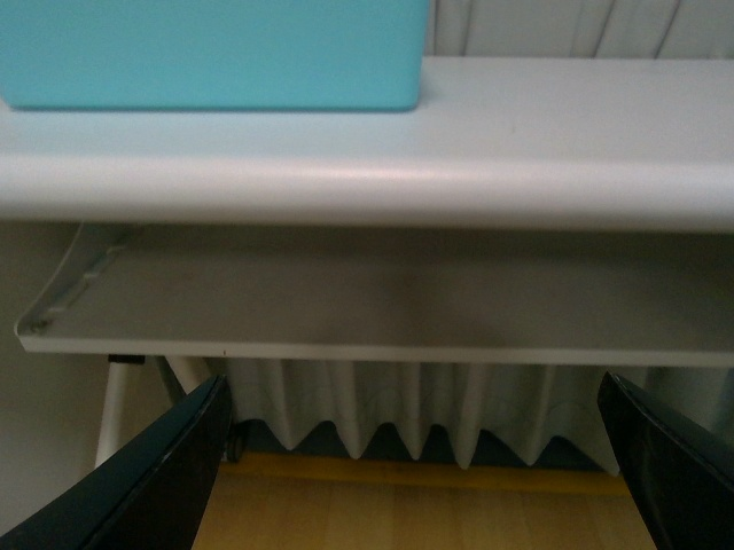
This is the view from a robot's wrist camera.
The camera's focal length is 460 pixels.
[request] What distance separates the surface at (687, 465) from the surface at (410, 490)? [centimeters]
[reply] Estimated: 84.2 centimeters.
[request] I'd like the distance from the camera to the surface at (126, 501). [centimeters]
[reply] Estimated at 6.5 centimeters.
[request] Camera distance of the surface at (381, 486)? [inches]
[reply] Close to 33.4 inches.
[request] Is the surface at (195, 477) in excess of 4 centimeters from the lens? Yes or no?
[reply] Yes.
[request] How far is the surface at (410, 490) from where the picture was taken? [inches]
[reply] Its depth is about 33.0 inches.
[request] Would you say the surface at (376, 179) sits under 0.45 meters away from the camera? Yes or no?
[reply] Yes.
